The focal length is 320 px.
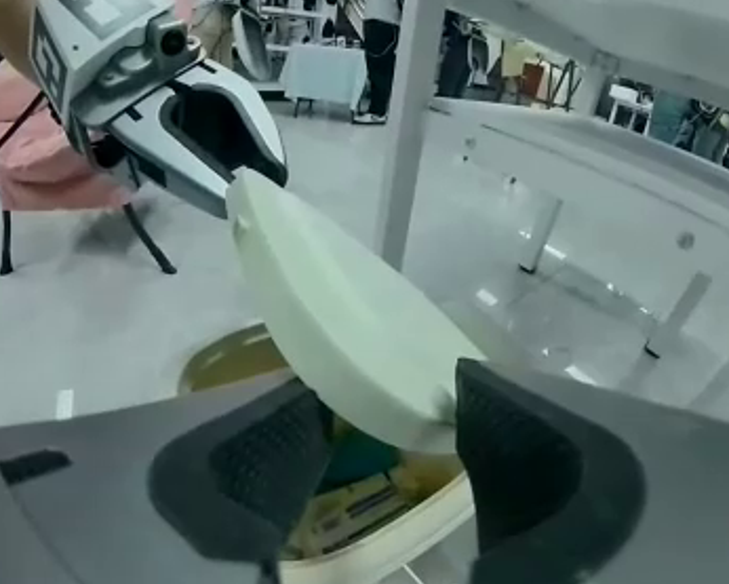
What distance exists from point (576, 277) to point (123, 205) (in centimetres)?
155.6

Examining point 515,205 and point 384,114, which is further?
point 384,114

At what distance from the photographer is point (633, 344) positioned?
0.840m

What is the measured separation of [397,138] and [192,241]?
0.910 m

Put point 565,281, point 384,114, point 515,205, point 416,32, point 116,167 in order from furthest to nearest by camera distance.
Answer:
point 384,114, point 515,205, point 565,281, point 416,32, point 116,167

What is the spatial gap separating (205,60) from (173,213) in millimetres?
1172

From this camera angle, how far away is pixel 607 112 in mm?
3025

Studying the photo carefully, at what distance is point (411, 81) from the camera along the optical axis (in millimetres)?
359

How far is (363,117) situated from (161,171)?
9.490 ft

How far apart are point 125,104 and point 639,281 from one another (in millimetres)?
1633

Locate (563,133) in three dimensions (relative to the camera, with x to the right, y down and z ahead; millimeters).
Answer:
(234, -175, 297)

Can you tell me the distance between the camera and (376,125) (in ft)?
8.673

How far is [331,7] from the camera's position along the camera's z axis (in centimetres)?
263.4

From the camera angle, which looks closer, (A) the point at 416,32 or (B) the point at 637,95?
(A) the point at 416,32

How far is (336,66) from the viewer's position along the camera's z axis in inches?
88.50

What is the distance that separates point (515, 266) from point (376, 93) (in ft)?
7.493

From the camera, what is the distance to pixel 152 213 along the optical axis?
1.148 meters

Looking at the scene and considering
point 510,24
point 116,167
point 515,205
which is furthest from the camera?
point 515,205

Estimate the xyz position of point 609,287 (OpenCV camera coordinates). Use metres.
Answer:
(0.956, 0.029, 1.061)

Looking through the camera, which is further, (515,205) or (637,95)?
(637,95)

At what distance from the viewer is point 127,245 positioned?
98.1 cm

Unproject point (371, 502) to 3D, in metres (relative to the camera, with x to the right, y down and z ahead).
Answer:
(0.005, 0.296, 0.428)

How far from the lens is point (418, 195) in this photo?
1537 mm
